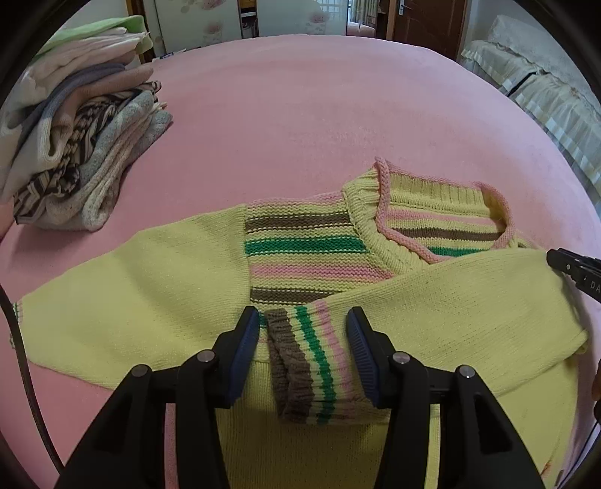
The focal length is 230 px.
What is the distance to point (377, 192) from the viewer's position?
137 mm

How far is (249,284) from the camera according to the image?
118 millimetres

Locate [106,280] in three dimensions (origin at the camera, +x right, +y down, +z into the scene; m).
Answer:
(-0.148, 0.019, 0.131)

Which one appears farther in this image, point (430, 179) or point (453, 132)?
point (453, 132)

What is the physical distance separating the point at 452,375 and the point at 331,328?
0.060 metres

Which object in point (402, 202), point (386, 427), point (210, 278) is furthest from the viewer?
point (402, 202)

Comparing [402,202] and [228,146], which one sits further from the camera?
[228,146]

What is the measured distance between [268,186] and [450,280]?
143 mm

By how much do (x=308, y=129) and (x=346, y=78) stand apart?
215 millimetres

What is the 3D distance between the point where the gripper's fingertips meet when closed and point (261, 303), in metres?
0.026

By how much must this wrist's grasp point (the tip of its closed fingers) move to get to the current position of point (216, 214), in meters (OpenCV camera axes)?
(-0.051, -0.060, 0.005)

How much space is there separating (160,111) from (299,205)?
0.959ft

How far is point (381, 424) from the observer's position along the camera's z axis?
0.283 ft

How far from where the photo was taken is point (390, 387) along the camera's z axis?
64 mm

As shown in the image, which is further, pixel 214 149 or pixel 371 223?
pixel 214 149

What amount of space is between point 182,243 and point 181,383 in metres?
0.093

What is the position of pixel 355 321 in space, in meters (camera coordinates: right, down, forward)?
(0.025, 0.029, 0.098)

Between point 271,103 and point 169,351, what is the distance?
29.6 centimetres

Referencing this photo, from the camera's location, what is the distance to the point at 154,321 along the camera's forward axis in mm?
116

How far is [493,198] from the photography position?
0.466ft

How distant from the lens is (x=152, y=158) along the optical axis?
22.2 cm

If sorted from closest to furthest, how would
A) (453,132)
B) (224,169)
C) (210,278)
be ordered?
(210,278)
(224,169)
(453,132)

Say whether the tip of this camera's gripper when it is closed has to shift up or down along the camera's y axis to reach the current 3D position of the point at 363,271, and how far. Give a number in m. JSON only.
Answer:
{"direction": "up", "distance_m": 0.026}

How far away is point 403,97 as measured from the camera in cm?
26.9

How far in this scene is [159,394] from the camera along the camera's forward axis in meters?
0.061

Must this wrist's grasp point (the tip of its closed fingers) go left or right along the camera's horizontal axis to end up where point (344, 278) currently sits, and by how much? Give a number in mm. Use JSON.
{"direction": "right", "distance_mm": 24}

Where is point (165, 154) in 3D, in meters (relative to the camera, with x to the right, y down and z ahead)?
(-0.158, -0.120, 0.221)
